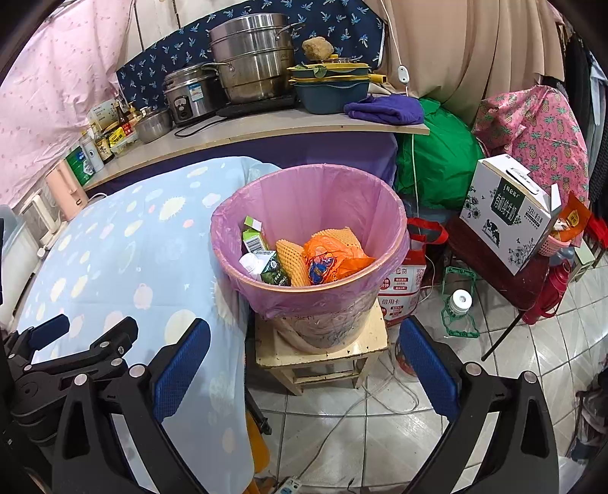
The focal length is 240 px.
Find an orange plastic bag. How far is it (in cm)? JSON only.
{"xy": [330, 259], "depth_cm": 28.8}
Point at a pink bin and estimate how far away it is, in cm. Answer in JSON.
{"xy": [298, 201], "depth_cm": 39.5}
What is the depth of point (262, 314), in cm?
28.0
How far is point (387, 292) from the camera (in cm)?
78.5
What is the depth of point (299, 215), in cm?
40.6
